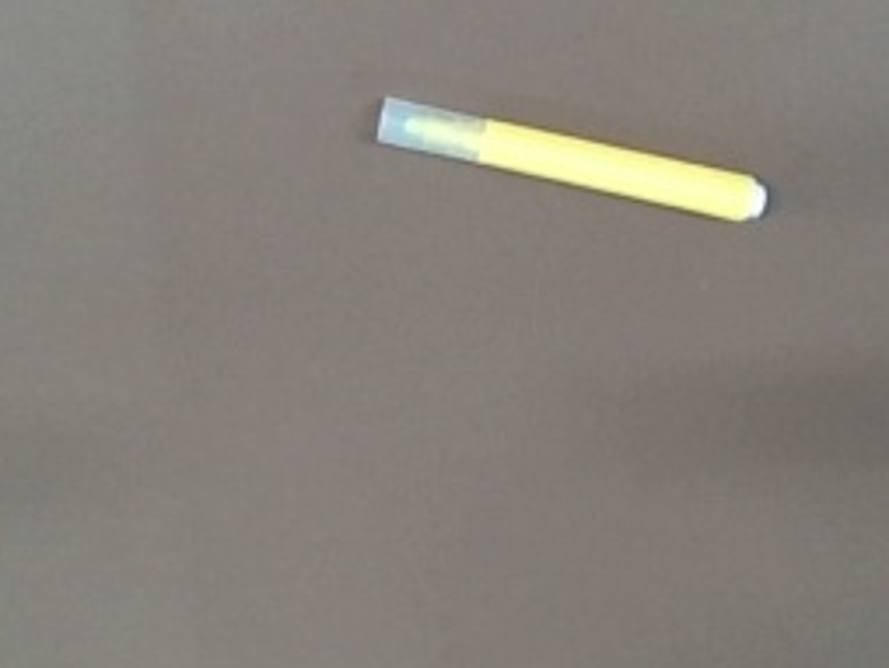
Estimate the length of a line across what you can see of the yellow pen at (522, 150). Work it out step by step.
True span ≈ 13.4 cm
Endpoints: (379, 120), (765, 203)
Apparent span = √((765 - 379)² + (203 - 120)²) = 395 px
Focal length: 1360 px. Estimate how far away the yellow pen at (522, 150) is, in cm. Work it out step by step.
Distance = focal length × true span / apparent span = 1360 × 13.4 / 395 = 46.1 cm
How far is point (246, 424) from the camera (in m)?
0.496
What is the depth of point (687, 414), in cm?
48.8
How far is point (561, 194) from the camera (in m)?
0.467
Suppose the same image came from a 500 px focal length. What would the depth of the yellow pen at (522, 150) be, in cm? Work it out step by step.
Distance = focal length × true span / apparent span = 500 × 13.4 / 395 = 17.0 cm
